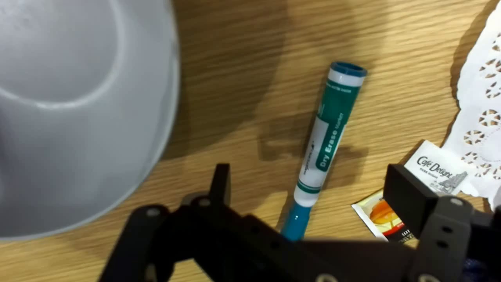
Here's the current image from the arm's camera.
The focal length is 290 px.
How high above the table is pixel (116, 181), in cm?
5.4 cm

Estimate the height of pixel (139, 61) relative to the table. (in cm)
1.7 cm

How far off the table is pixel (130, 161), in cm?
4.9 cm

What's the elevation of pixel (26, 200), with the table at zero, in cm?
5.0 cm

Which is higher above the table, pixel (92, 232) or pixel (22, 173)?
Pixel (22, 173)

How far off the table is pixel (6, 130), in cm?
1.6 cm

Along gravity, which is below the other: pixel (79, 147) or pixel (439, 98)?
Pixel (439, 98)

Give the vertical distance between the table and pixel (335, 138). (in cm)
1.7 cm

